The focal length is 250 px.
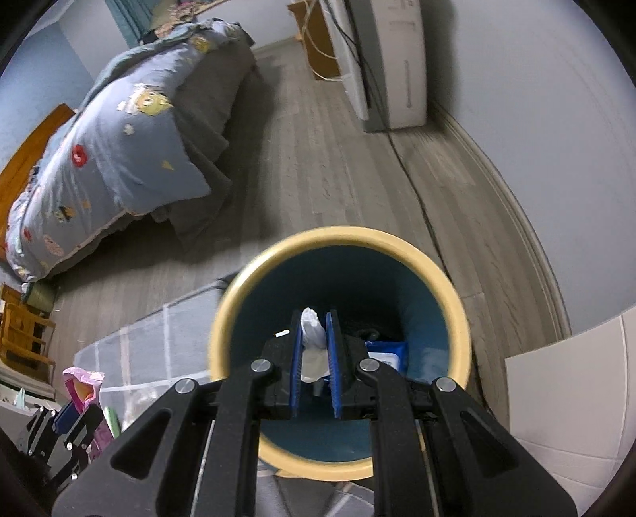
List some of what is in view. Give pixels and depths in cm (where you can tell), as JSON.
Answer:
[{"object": "white panel", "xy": [568, 381]}, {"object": "crumpled white tissue", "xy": [312, 346], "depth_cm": 11.7}, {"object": "cable", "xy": [417, 191]}, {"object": "wrapper", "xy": [85, 383]}]

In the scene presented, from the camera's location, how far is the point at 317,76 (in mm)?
1066

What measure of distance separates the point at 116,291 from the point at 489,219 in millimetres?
1266

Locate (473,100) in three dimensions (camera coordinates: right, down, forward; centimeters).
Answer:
(41.8, -42.3, 44.1)

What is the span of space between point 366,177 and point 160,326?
60.6 centimetres

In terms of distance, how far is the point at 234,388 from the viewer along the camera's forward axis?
0.065 meters

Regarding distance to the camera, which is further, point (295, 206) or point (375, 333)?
point (295, 206)

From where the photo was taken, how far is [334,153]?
0.731 metres

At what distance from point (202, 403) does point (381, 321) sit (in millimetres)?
392

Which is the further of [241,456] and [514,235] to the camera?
[514,235]

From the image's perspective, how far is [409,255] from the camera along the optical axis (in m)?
0.232

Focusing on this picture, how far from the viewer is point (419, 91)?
591 mm

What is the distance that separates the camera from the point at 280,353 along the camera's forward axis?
0.286 ft

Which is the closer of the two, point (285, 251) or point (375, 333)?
point (285, 251)

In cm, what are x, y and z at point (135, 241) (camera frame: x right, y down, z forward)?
(-75.0, -8.1, 82.1)

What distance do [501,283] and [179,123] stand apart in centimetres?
91.4

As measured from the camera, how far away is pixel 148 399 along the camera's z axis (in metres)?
0.261

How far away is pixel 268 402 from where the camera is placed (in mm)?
65
